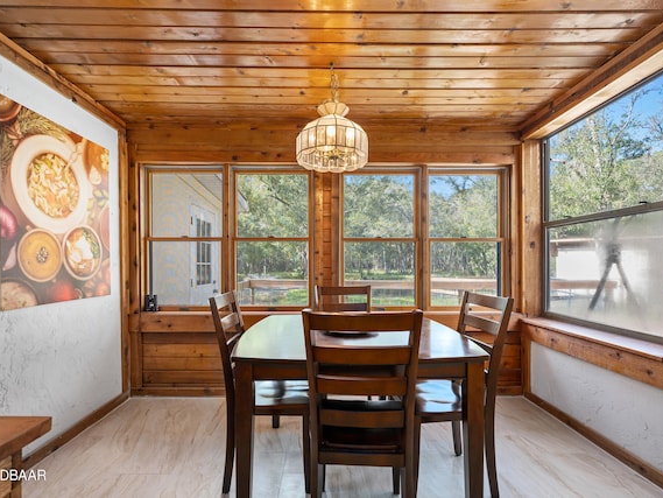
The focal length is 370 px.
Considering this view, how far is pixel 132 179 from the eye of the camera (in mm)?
3309

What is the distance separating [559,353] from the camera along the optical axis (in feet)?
9.42

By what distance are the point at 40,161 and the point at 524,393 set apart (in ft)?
13.6

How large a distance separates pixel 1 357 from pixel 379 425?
206cm

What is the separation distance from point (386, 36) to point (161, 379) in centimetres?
328

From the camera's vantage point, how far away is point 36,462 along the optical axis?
7.24 feet

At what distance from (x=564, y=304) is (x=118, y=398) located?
12.6 ft

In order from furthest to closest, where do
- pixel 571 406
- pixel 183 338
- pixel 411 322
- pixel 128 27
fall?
pixel 183 338 → pixel 571 406 → pixel 128 27 → pixel 411 322

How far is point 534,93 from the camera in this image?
2819mm

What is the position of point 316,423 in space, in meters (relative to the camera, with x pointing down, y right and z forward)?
(0.70, -0.06, 1.47)

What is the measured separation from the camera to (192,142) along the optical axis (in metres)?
3.34

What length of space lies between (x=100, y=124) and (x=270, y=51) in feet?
5.50

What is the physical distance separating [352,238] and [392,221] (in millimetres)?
422

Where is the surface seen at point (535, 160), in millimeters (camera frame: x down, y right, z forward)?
(-808, 1858, 3372)

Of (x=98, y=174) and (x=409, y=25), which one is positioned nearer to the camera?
(x=409, y=25)

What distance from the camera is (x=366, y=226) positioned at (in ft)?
11.6

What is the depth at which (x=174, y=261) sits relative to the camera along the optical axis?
11.3 ft

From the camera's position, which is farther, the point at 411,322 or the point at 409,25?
the point at 409,25

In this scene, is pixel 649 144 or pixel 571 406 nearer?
pixel 649 144

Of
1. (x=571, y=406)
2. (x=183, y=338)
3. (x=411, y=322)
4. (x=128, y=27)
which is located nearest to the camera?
(x=411, y=322)

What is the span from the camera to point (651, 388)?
6.84 ft

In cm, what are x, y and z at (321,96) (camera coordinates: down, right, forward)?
(-118, -8, 284)

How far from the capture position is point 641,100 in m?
2.38
